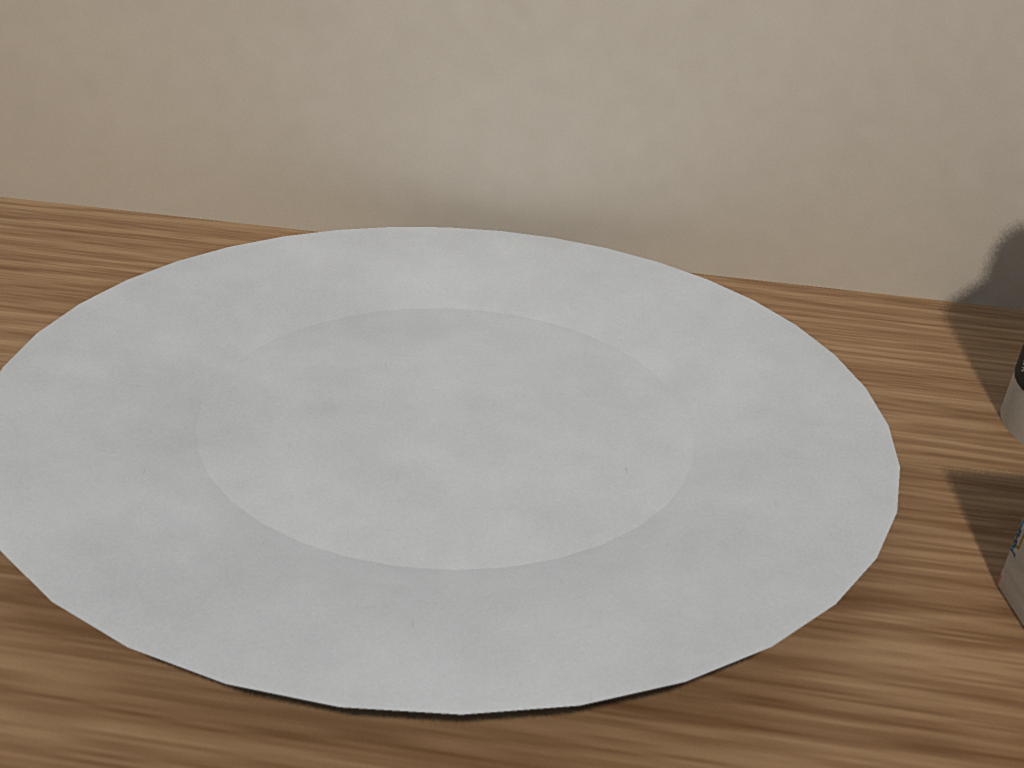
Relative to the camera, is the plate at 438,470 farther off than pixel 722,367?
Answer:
No.
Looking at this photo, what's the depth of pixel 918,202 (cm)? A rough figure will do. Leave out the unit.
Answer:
39
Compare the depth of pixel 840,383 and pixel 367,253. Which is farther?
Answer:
pixel 367,253
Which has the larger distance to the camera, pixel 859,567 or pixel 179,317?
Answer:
pixel 179,317
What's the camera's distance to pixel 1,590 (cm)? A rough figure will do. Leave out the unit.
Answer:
22
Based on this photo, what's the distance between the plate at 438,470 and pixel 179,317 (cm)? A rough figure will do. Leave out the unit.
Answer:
11
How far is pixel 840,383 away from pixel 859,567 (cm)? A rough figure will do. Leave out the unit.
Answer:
9
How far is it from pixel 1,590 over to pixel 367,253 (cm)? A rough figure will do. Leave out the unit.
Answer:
19
